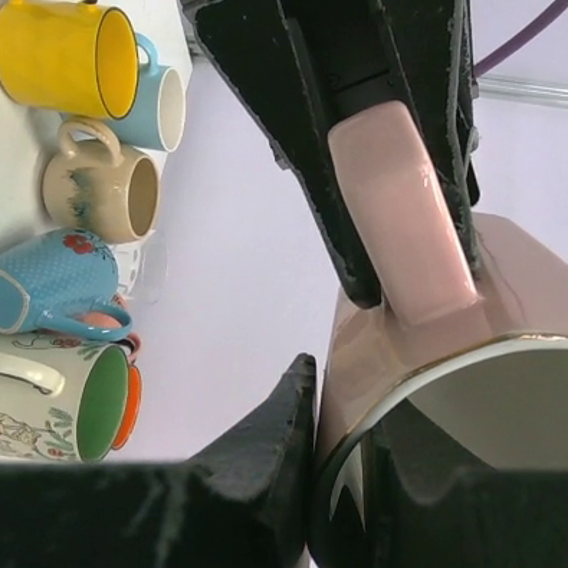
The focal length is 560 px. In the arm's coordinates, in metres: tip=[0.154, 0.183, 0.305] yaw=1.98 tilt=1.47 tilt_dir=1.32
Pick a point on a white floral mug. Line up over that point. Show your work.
White floral mug: at (29, 396)
Spot straight below the gripper: (340, 369)
Offset right in the image ≈ -0.075 m
Offset up in the image ≈ -0.268 m
Image right, in the arm's axes = (cos(yaw), sin(yaw)) = (cos(1.98), sin(1.98)) = (-0.398, 0.917)
Image up, in the arm's axes = (-sin(yaw), cos(yaw)) = (-0.917, -0.398)
Move = offset right × image right + offset up × image up = -0.075 × (-0.398, 0.917) + (-0.268) × (-0.917, -0.398) = (0.276, 0.038) m
Target = tip + move = (0.154, 0.183) + (0.276, 0.038) = (0.430, 0.221) m
Length of the move = √(0.276² + 0.038²) = 0.279 m
Lined up before the move (within 0.02 m)? 0.279 ≥ 0.02, so no
